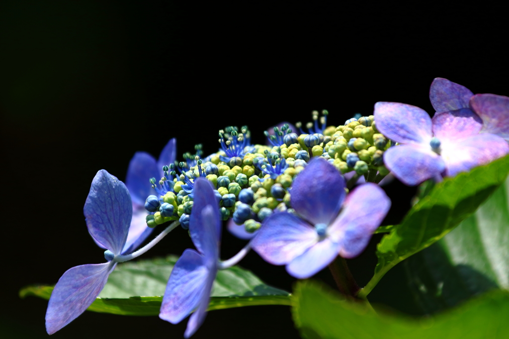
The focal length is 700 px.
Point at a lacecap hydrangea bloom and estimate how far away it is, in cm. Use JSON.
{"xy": [320, 221], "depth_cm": 14.2}
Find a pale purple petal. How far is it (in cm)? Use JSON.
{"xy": [108, 211], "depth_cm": 16.0}
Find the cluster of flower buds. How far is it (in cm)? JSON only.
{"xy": [265, 169], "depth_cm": 16.0}
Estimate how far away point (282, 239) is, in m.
0.139
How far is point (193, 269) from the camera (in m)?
0.143
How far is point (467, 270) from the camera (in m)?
0.192
